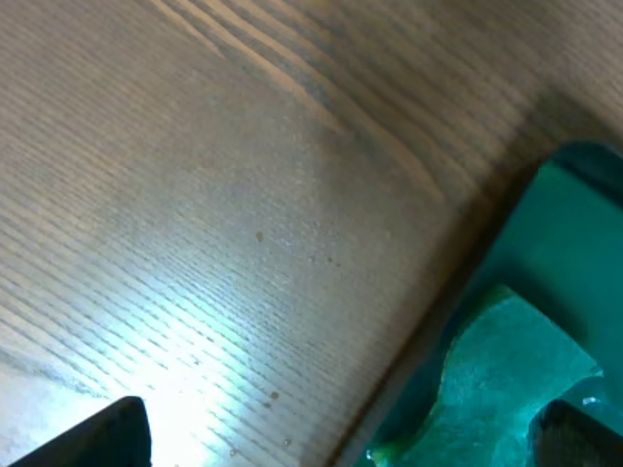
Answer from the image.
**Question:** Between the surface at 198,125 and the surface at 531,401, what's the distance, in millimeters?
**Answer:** The distance from the surface at 198,125 to the surface at 531,401 is 222 mm.

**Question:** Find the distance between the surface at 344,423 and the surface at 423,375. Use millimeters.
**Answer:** From the surface at 344,423 to the surface at 423,375 it is 51 mm.

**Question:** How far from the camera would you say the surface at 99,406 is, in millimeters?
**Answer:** The camera is separated from the surface at 99,406 by 269 mm.

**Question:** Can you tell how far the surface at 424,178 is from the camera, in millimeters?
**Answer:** The surface at 424,178 appears at a camera distance of 268 mm.

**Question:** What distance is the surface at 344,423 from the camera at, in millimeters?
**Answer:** By my estimate, the surface at 344,423 is 273 mm from the camera.

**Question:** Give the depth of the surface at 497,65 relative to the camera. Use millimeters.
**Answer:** The surface at 497,65 lies at roughly 266 mm from the camera.

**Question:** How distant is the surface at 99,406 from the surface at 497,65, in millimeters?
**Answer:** The distance separating the surface at 497,65 and the surface at 99,406 is roughly 280 mm.

